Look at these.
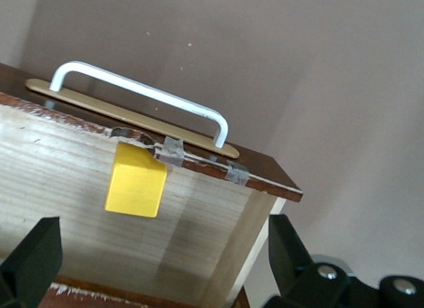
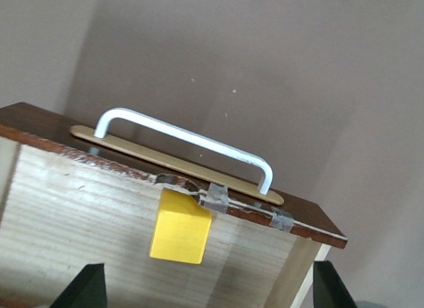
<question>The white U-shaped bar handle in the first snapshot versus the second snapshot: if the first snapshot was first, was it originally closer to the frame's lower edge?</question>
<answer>no</answer>
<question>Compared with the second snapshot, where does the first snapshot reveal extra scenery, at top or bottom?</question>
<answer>bottom</answer>
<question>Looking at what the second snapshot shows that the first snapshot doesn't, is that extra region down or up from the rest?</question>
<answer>up</answer>
